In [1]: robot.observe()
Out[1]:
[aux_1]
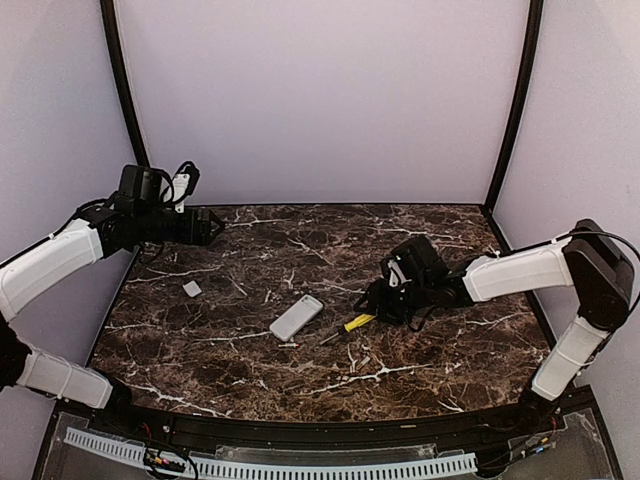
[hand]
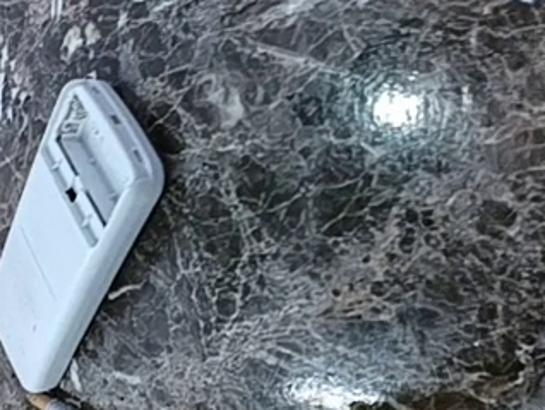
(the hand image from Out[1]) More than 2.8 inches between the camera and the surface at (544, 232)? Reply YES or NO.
YES
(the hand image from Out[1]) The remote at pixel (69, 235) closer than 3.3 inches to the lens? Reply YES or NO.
NO
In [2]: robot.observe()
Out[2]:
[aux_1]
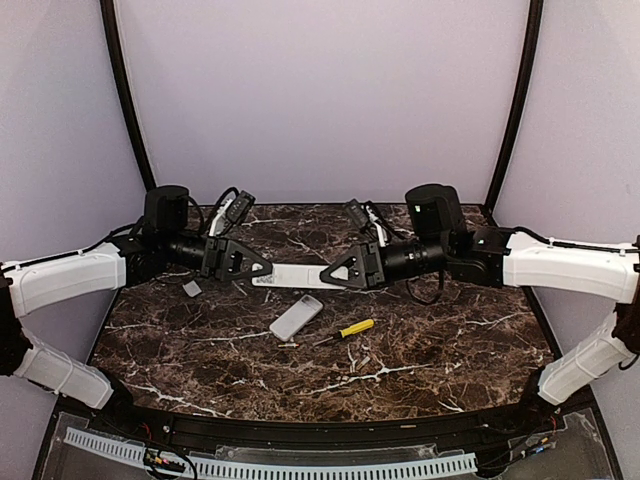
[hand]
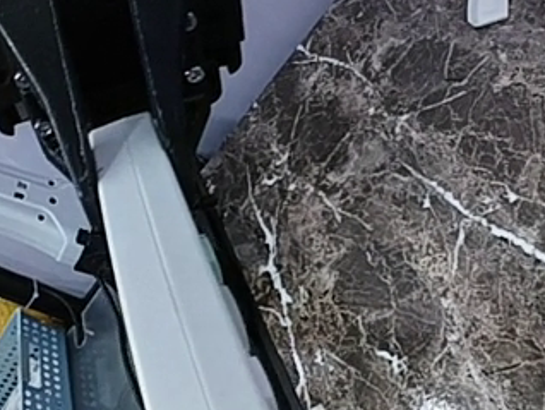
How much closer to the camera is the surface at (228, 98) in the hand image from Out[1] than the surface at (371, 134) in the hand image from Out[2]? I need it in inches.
13.3 inches
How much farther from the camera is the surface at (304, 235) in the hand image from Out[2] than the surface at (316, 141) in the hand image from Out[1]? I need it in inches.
14.5 inches
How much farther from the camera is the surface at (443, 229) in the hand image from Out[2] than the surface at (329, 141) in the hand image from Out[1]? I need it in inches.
10.2 inches
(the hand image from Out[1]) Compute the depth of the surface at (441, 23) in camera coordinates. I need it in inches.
4.7 inches
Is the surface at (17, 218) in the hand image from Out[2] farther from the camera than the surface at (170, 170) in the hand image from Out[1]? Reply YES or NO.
YES
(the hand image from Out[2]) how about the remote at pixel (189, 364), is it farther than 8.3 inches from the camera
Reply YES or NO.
NO
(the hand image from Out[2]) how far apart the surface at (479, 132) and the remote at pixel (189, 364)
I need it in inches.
14.3 inches
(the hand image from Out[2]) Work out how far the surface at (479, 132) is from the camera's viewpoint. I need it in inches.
16.1 inches
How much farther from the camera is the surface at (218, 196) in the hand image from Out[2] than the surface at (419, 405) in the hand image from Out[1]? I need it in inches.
20.5 inches
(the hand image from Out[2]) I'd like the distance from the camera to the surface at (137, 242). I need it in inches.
4.6 inches
